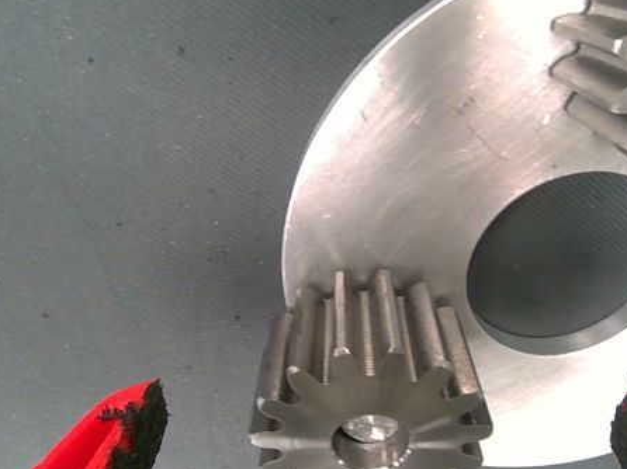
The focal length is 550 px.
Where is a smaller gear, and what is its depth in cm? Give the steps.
Pixel: (369, 414)
Opposite edges: (252, 432), (470, 361)
Size in pixels = √((470 − 252)² + (432 − 361)²) = 229 px
True size ≈ 4.5 cm
Distance = focal length × true size ÷ size in pixels = 550 × 4.5 ÷ 229 = 10.8 cm
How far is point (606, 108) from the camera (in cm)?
9.0
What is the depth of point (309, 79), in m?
0.113
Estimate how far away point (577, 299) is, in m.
0.142
